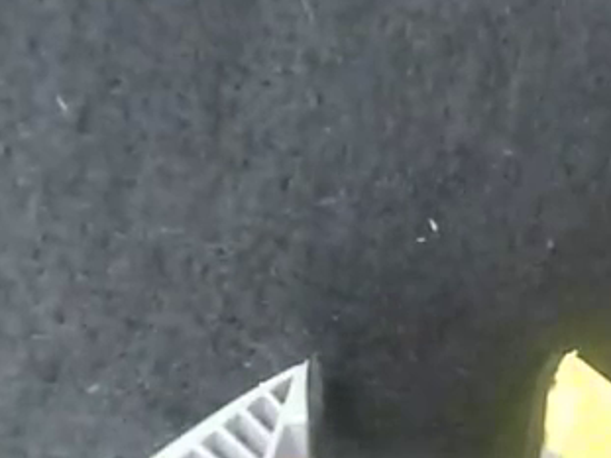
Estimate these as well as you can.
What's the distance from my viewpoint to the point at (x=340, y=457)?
About 12.7 centimetres.
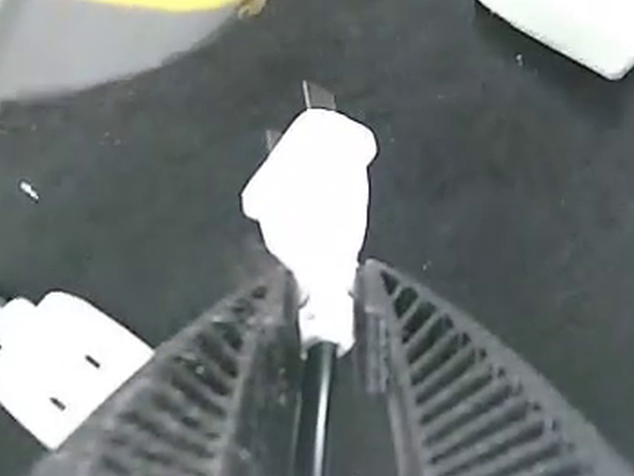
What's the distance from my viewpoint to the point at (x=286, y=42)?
About 22.5 centimetres.
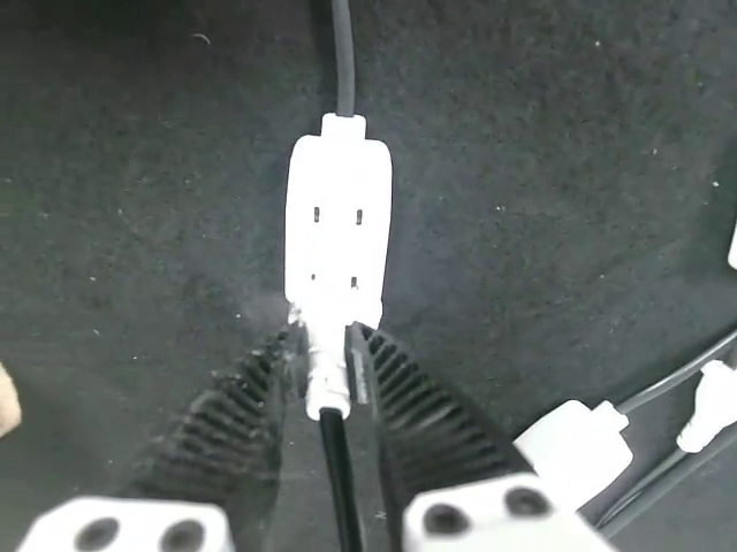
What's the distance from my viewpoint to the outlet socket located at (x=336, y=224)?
About 14.5 centimetres.
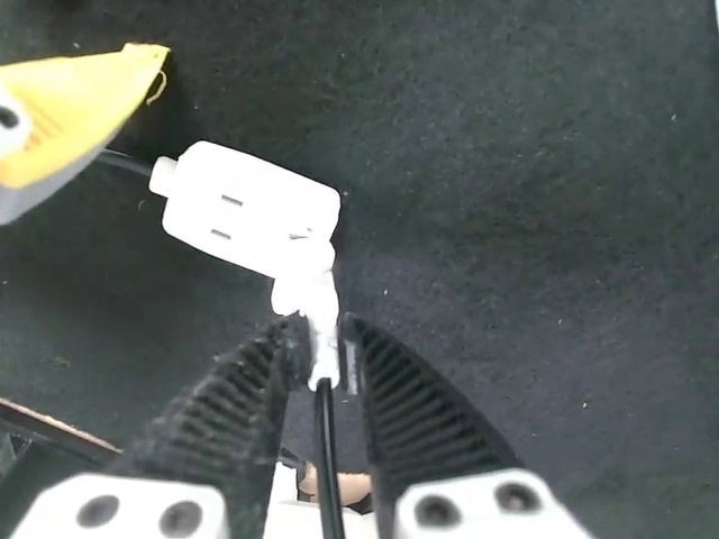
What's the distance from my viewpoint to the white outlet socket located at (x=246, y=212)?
About 15.5 centimetres.
